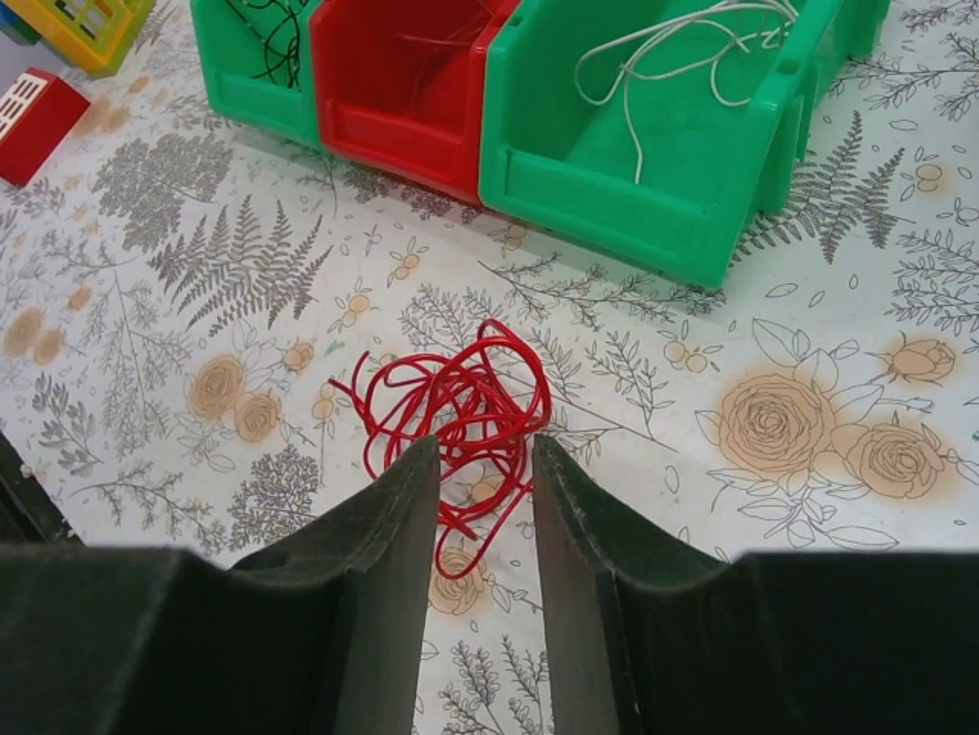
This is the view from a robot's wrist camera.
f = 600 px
Input: tool tip to the red bin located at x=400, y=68, distance please
(A) 11.3 inches (B) 7.8 inches
Output: A
